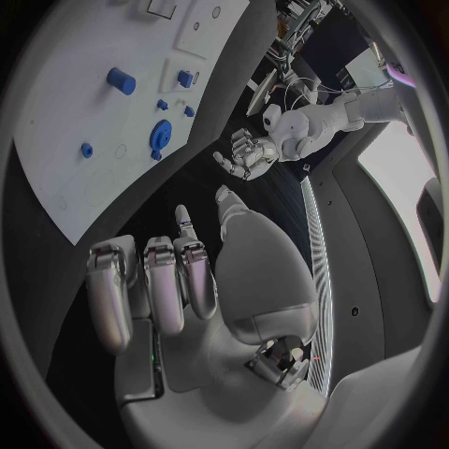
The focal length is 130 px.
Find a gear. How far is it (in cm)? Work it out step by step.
Pixel: (160, 137)
Endpoints: (153, 158), (166, 120)
Size in pixels = sqrt((166 - 153)^2 + (158 - 120)^2) = 40 px
Physical size: about 7.6 cm
Distance from the camera = focal length * physical size / size in pixels = 130 * 7.6 / 40 = 24.7 cm
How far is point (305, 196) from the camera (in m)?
2.509
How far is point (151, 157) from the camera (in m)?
0.258
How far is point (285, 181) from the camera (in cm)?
217.0
